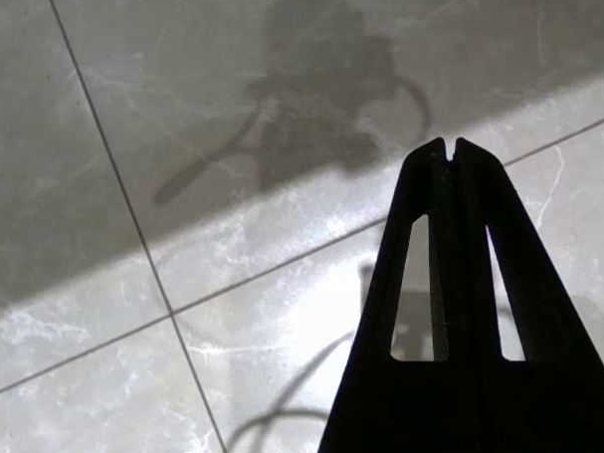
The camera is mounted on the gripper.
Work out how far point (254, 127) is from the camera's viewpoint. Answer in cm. ~73.0 cm
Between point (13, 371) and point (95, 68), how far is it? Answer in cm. ~33.8 cm
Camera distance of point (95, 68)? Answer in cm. ~76.4 cm
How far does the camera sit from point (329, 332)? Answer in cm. ~68.9 cm
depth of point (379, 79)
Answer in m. ~0.720 m
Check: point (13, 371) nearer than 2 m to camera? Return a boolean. true
